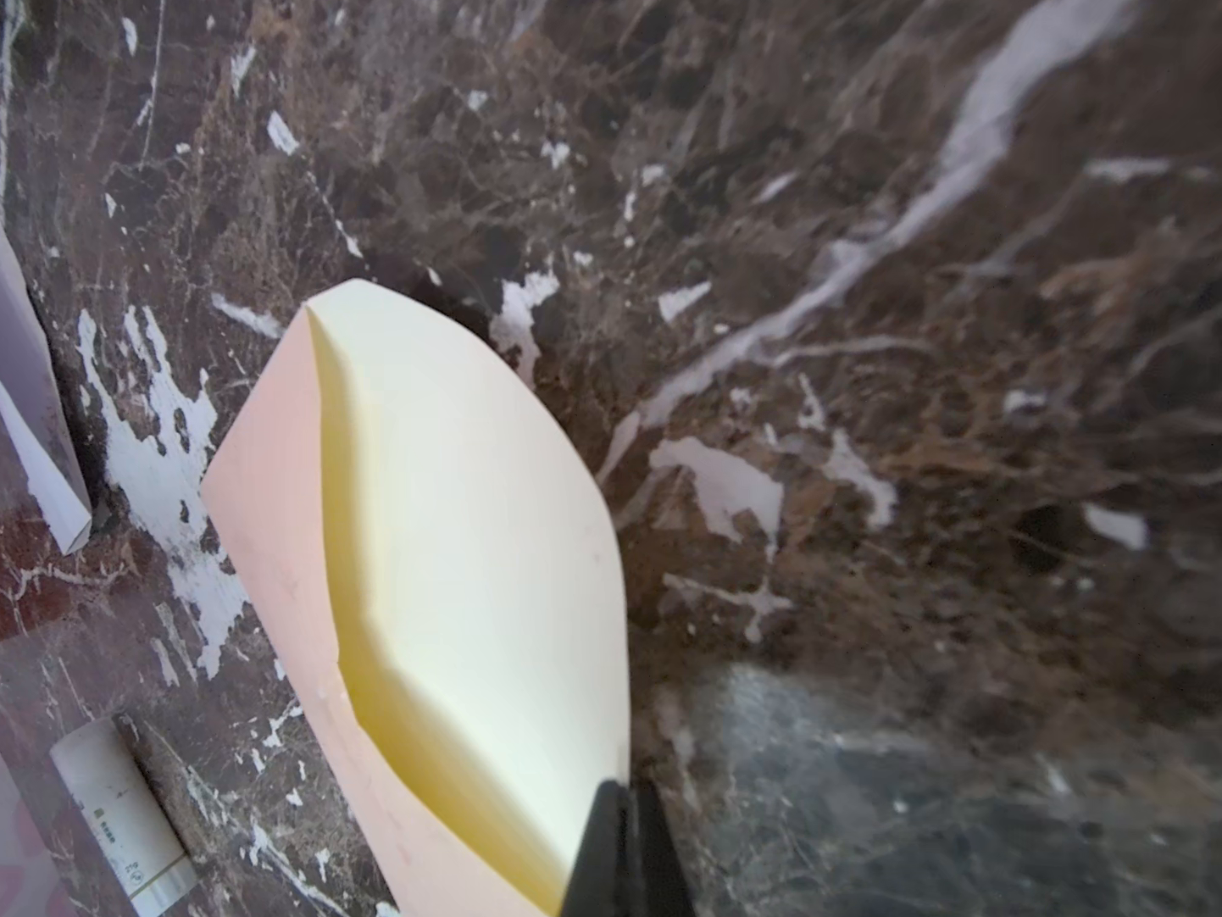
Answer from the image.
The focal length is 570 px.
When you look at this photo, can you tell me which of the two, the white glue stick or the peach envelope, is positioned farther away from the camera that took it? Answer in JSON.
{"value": "white glue stick"}
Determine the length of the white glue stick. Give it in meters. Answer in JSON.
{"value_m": 0.095}
